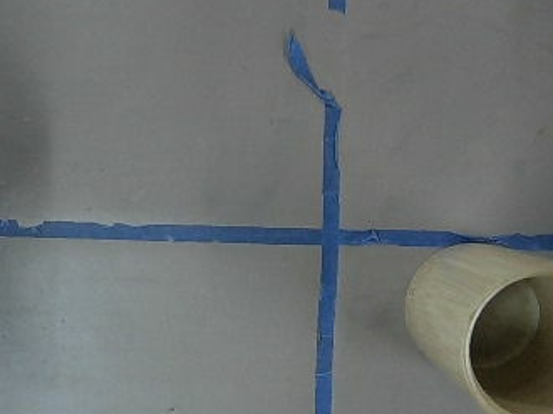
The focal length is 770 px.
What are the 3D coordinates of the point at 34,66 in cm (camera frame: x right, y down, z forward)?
(-14.5, -8.4, 46.1)

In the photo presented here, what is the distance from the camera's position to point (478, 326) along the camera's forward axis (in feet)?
1.543

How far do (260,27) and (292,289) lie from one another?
158 millimetres

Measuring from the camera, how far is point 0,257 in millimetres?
464

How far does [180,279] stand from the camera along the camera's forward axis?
0.468 meters

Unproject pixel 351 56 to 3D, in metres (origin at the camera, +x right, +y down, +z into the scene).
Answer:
(0.044, -0.090, 0.468)

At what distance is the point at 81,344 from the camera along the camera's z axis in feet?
1.532

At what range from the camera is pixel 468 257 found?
0.428 metres

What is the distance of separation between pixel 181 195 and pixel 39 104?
10.1 cm

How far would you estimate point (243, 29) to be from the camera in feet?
1.526

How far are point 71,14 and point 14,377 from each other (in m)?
0.223

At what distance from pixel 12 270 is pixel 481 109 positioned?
299mm

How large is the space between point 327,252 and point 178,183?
0.099 metres

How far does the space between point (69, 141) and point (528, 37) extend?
281mm

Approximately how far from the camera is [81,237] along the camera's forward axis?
0.465 meters

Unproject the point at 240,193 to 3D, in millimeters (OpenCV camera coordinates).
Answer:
(-22, -8, 468)

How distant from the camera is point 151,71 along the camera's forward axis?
0.464 m

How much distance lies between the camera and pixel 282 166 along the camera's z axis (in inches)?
18.45
